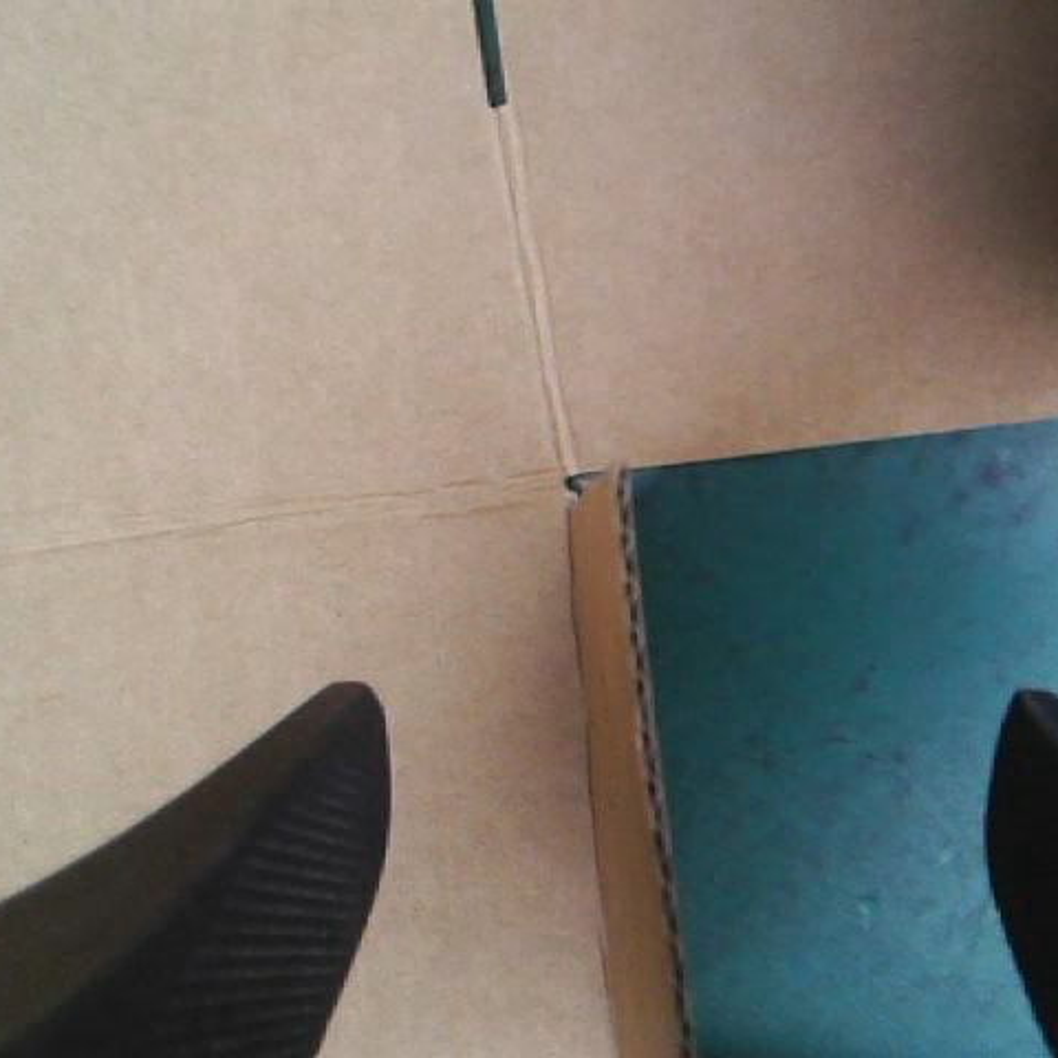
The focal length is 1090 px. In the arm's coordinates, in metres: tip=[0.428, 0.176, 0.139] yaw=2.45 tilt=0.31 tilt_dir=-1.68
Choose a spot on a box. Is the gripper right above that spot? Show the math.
Box: at (333, 281)
Where the gripper would land: (746, 636)
Error right in the picture ≈ -0.073 m
Error up in the picture ≈ 0.058 m
Picture right, in the arm's axes = (cos(yaw), sin(yaw)) = (cos(2.45), sin(2.45)) = (-0.770, 0.638)
Picture up, in the arm's axes = (-sin(yaw), cos(yaw)) = (-0.638, -0.770)
Move = error right * picture right + error up * picture up = -0.073 * (-0.770, 0.638) + 0.058 * (-0.638, -0.770) = (0.019, -0.091) m
New position = tip + move = (0.428, 0.176) + (0.019, -0.091) = (0.447, 0.085) m
Length of the move = sqrt(0.019^2 + (-0.091)^2) = 0.093 m
Lined up (within 0.02 m)? 0.093 >= 0.02, so no
